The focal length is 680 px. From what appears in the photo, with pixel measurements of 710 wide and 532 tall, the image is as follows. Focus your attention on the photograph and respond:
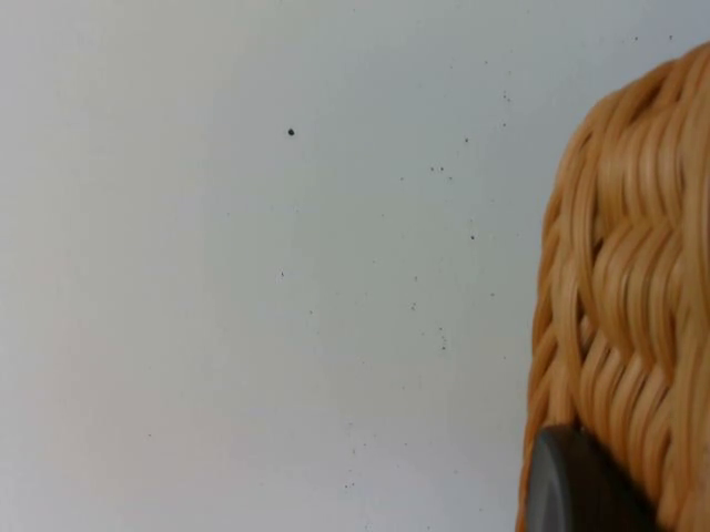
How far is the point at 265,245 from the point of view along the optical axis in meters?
0.25

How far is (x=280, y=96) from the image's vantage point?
24.8 centimetres

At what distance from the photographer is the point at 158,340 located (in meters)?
0.23

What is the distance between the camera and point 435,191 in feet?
0.89

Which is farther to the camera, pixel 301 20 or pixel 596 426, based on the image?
pixel 301 20

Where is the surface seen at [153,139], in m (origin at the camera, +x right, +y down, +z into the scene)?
(-0.070, -0.047, 0.232)

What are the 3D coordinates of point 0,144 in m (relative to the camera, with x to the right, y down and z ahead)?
(-0.112, -0.042, 0.215)

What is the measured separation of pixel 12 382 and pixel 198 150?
97mm

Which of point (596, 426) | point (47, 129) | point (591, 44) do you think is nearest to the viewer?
point (596, 426)

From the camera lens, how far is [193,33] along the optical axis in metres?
0.24

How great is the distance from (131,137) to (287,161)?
5.4 cm

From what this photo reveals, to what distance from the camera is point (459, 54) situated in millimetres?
275

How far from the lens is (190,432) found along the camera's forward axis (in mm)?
238

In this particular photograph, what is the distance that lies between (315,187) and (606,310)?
0.17m

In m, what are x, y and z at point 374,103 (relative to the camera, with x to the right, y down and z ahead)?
(0.006, -0.067, 0.262)

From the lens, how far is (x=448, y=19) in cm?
27.3

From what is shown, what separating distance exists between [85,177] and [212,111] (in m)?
0.05

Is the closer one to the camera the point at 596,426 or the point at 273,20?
the point at 596,426

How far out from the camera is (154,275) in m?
0.23

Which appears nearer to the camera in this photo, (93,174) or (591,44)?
(93,174)

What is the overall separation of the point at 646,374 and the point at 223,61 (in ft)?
0.64

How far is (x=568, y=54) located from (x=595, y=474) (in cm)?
24.2

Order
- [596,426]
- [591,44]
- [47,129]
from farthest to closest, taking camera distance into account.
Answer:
1. [591,44]
2. [47,129]
3. [596,426]
